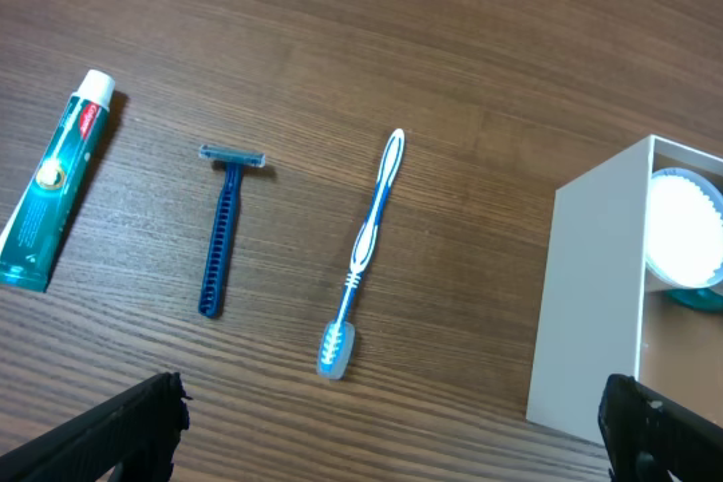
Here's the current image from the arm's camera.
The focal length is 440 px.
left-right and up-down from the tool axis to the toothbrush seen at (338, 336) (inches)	left 1.4, down 4.0
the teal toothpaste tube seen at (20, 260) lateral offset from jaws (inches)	left 8.8
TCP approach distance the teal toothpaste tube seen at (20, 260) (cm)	15.6
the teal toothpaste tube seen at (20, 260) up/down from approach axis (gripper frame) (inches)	down 2.0
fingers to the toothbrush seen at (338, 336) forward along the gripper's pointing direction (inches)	5.9
